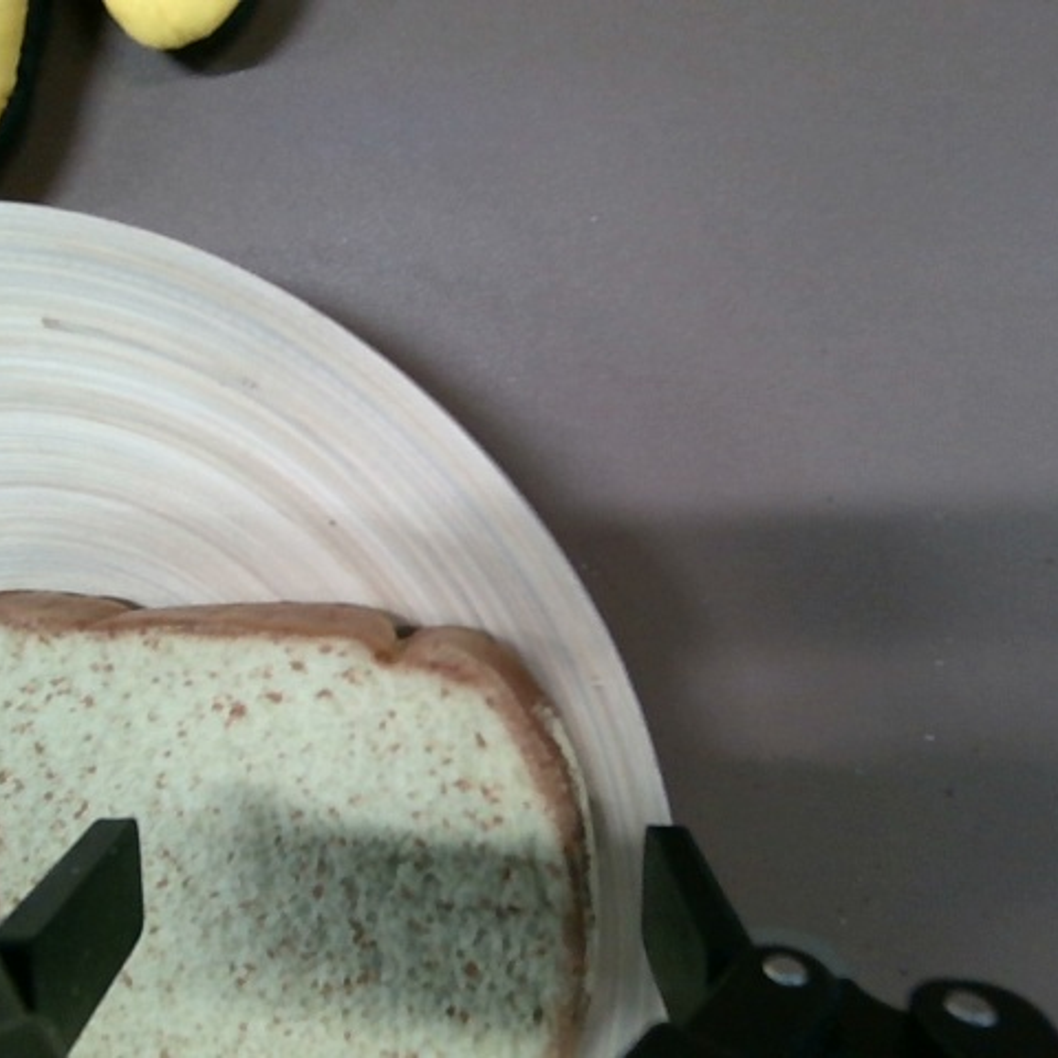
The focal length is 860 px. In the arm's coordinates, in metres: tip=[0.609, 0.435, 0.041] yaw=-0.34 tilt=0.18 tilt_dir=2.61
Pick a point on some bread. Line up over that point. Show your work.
Bread: pixel (353, 792)
Spot straight below the gripper: (399, 843)
Error right in the image: about -0.009 m
Error up in the image: about 0.010 m
Image right, in the arm's axes = (cos(yaw), sin(yaw)) = (cos(-0.34), sin(-0.34)) = (0.943, -0.333)
Image up, in the arm's axes = (-sin(yaw), cos(yaw)) = (0.333, 0.943)
Move = error right * image right + error up * image up = -0.009 * (0.943, -0.333) + 0.010 * (0.333, 0.943) = (-0.005, 0.012) m
New position = tip + move = (0.609, 0.435) + (-0.005, 0.012) = (0.604, 0.447) m
Length of the move = sqrt((-0.005)^2 + 0.012^2) = 0.013 m
Already lined up (within 0.02 m)? 0.013 < 0.02, so yes
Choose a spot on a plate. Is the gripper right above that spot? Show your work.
Plate: pixel (1, 395)
Spot straight below the gripper: (399, 843)
Error right in the image: about -0.092 m
Error up in the image: about 0.088 m
Image right, in the arm's axes = (cos(yaw), sin(yaw)) = (cos(-0.34), sin(-0.34)) = (0.943, -0.333)
Image up, in the arm's axes = (-sin(yaw), cos(yaw)) = (0.333, 0.943)
Move = error right * image right + error up * image up = -0.092 * (0.943, -0.333) + 0.088 * (0.333, 0.943) = (-0.057, 0.114) m
New position = tip + move = (0.609, 0.435) + (-0.057, 0.114) = (0.552, 0.549) m
Length of the move = sqrt((-0.057)^2 + 0.114^2) = 0.127 m
Lined up (within 0.02 m)? 0.127 >= 0.02, so no
